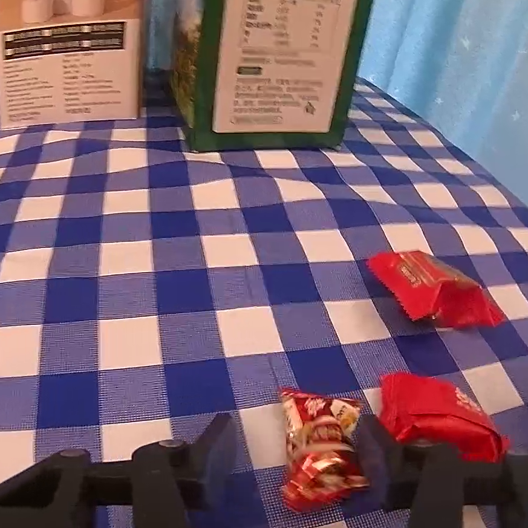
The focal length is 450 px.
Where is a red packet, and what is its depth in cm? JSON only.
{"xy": [427, 287], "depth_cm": 20.9}
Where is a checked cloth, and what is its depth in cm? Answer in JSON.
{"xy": [101, 287], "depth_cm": 20.9}
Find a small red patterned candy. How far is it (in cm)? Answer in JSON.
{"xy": [323, 473], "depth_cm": 14.3}
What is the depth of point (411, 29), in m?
0.571
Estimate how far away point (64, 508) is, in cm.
6.8
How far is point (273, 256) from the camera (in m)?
0.246
